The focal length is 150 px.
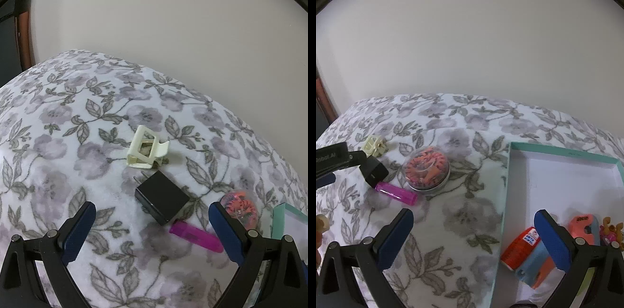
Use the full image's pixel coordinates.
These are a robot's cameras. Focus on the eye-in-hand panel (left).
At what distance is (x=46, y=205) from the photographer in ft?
0.445

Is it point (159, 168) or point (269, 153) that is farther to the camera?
point (269, 153)

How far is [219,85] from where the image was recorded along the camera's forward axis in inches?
12.66

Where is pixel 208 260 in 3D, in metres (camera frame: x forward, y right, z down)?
(0.140, 0.071, 0.135)

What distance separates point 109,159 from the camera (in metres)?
0.191

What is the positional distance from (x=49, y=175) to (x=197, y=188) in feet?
0.680

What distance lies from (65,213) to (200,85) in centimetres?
40.3

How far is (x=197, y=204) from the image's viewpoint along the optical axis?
0.182 m

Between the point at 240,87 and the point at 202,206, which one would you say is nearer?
the point at 202,206

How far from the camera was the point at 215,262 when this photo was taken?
0.139 metres

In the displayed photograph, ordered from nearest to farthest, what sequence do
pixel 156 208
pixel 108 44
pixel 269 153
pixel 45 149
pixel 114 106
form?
pixel 156 208, pixel 45 149, pixel 114 106, pixel 269 153, pixel 108 44

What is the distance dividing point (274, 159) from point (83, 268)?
439 millimetres

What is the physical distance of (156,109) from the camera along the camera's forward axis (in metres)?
0.268

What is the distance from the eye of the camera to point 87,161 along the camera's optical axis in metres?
0.182

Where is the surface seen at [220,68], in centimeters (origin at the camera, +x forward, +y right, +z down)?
(29.2, 16.8, -21.8)

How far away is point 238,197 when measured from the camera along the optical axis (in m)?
0.170

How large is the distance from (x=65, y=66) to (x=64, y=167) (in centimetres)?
35.4
